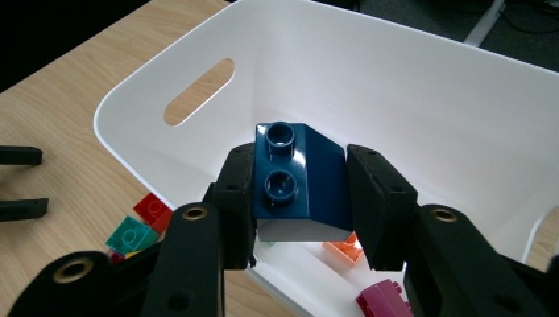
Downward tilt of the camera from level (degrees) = 56
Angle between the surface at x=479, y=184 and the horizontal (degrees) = 82
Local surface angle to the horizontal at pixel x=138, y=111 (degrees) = 89
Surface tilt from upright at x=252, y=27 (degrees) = 2
